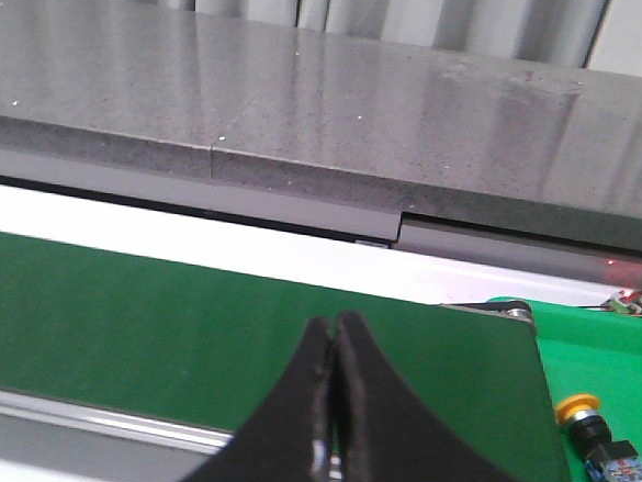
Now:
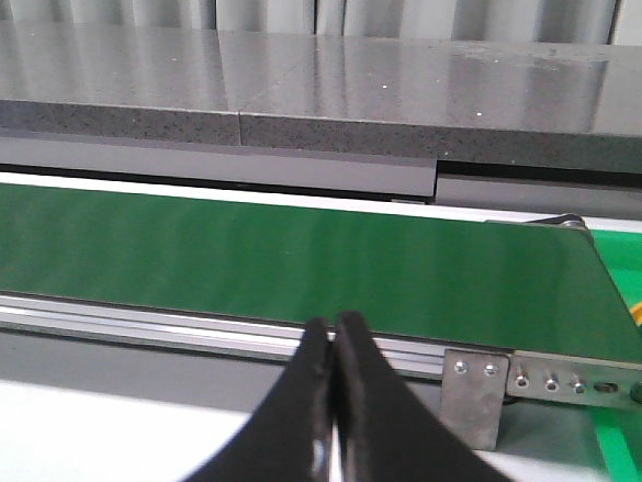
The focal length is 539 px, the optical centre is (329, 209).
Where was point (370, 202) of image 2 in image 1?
[334, 243]
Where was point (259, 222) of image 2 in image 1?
[223, 294]
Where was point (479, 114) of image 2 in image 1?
[446, 167]
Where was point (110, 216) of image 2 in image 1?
[75, 278]
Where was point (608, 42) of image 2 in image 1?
[584, 63]
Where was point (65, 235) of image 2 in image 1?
[29, 302]
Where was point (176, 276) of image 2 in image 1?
[137, 364]
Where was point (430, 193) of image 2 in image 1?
[394, 237]
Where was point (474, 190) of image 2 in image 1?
[435, 239]
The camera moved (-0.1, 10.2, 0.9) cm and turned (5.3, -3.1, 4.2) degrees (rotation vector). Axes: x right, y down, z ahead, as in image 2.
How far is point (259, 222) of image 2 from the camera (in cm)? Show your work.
In image 1: (223, 294)
Lens distortion: small
With the camera's turn undone = (223, 294) rotated by (-5.3, 3.1, -4.2) degrees = (260, 352)
Parallax in y = 352 - 222 = 130 px
Pixels from centre = 352 - 209 = 143 px
Depth = (focal length · move down - pixels from centre · move ahead) / parallax = (539 · 10.2 - 143 · 0.9) / 130 = (5497.8 - 128.7) / 130 = 5369.1 / 130 = 41.3 cm
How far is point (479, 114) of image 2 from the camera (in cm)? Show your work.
In image 1: (446, 167)
Lens distortion: small
With the camera's turn undone = (446, 167) rotated by (-5.3, 3.1, -4.2) degrees = (475, 207)
Parallax in y = 207 - 114 = 93 px
Pixels from centre = 207 - 209 = -2 px
Depth = (focal length · move down - pixels from centre · move ahead) / parallax = (539 · 10.2 - (-2) · 0.9) / 93 = (5497.8 - (-1.8)) / 93 = 5499.6 / 93 = 59.1 cm
